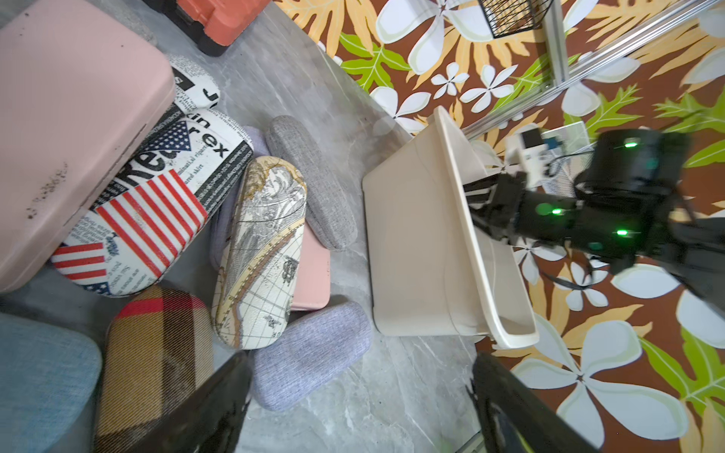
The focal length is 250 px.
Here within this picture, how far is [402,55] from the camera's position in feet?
1.96

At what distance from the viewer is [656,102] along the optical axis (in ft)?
1.83

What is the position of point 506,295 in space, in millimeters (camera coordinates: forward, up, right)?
(431, -114, 248)

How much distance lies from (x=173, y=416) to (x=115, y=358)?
136mm

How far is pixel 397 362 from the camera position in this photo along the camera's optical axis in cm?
39.2

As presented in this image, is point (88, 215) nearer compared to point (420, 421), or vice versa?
point (88, 215)

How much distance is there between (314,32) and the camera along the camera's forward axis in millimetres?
536

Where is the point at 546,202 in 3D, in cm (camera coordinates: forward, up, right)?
(30.1, 2.4, 22.1)

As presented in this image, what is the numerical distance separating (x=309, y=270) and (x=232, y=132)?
0.484 ft

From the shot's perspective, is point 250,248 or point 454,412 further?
point 454,412

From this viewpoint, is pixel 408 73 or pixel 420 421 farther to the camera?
pixel 408 73

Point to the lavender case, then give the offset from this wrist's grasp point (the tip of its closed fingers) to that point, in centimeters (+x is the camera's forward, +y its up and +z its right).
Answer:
(310, 353), offset (15.2, -6.8, -4.9)

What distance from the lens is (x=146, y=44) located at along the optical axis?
0.17m

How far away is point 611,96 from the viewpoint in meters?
0.62

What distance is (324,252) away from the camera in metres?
0.31

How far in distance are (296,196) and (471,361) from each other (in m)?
0.57

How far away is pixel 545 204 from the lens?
0.30m

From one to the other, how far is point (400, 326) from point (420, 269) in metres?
0.08
